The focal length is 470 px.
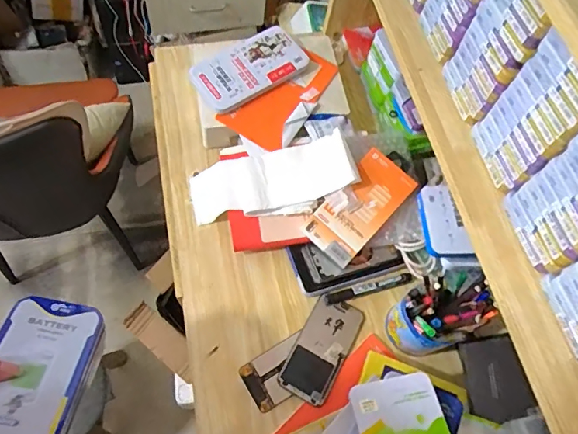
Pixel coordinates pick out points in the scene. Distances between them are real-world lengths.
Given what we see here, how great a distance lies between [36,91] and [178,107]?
0.698 m

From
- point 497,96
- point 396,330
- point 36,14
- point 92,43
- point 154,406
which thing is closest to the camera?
point 497,96

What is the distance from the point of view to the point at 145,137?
1723mm

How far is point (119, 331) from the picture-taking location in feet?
4.519

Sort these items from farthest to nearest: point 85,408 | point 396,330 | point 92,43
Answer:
point 92,43, point 85,408, point 396,330

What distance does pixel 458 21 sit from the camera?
64.1 cm

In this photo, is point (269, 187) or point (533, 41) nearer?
point (533, 41)

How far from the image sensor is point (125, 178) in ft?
5.203

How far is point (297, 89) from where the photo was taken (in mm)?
866

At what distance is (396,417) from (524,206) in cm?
29.1

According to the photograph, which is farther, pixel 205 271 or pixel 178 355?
pixel 178 355

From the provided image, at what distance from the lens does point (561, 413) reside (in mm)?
494

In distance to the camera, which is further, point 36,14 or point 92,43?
point 92,43

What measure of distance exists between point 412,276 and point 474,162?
0.233 m

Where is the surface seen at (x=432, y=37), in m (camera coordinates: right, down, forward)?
(0.208, -0.262, 0.702)

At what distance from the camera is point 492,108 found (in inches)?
23.22

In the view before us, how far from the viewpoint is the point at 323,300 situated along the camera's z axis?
76.0 centimetres

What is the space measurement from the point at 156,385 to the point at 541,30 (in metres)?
1.313

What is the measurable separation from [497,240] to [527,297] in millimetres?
72

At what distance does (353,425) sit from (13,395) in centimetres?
41.0

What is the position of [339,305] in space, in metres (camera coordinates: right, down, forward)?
(0.079, 0.141, 0.758)

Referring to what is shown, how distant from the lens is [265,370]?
2.316 feet

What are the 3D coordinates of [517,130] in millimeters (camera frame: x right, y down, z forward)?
(256, -98, 554)
